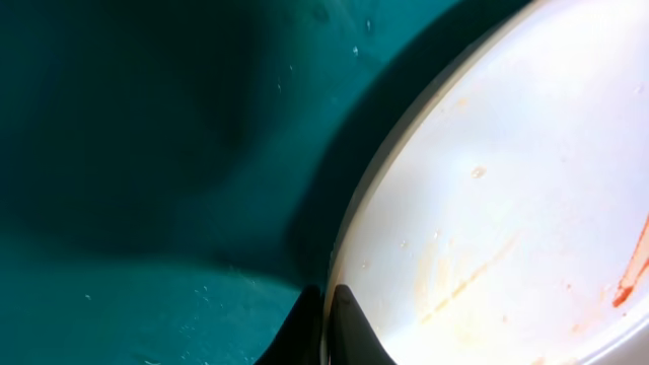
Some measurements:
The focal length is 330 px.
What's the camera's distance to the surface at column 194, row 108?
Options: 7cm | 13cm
7cm
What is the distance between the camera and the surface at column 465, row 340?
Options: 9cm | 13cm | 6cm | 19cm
13cm
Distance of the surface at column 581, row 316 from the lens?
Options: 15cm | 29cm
15cm
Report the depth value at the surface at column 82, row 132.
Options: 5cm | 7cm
7cm
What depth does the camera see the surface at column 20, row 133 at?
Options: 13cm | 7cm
7cm
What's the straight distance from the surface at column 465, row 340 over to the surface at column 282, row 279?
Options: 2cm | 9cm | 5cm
9cm
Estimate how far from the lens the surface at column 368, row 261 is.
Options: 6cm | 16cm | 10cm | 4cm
10cm
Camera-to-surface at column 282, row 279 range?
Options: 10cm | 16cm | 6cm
10cm
